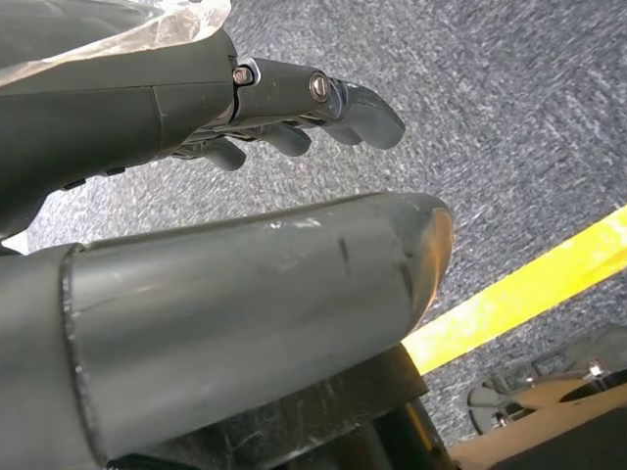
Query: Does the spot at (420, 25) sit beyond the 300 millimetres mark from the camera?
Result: yes
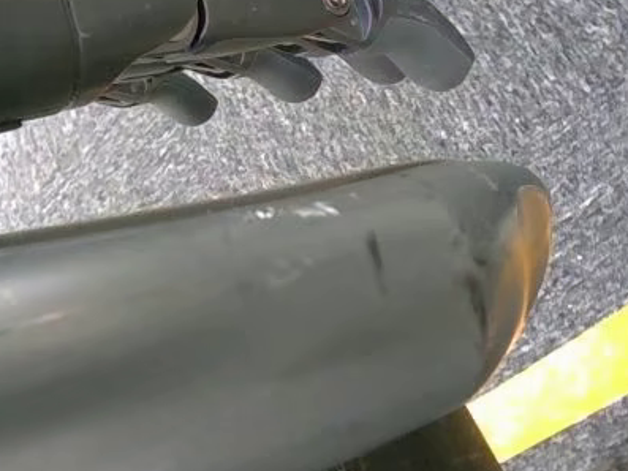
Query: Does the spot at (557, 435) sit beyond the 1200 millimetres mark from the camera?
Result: no
